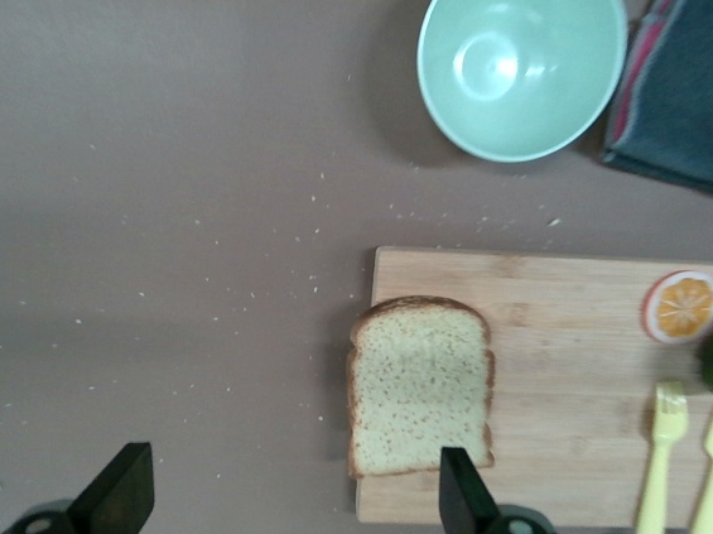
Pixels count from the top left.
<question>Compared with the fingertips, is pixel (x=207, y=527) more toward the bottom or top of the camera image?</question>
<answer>Bottom</answer>
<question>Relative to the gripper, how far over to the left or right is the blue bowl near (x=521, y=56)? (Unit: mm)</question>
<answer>Right by 135 millimeters</answer>
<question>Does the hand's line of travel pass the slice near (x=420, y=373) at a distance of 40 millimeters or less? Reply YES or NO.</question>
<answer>NO</answer>
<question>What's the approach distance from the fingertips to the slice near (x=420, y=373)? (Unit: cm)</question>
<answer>Approximately 19.0 centimeters</answer>
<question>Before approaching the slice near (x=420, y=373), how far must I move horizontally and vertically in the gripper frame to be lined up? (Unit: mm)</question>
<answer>Right by 77 millimeters / down by 31 millimeters</answer>
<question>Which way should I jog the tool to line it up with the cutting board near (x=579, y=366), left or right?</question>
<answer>Right</answer>
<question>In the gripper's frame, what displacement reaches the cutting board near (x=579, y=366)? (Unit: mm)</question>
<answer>Right by 205 millimeters / down by 33 millimeters / forward by 210 millimeters</answer>
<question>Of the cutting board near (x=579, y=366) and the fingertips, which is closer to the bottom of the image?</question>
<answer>The fingertips</answer>
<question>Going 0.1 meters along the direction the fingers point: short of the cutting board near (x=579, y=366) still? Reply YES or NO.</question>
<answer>YES</answer>
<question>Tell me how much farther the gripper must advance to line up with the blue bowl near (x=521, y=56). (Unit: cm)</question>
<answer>Approximately 17.1 centimeters</answer>
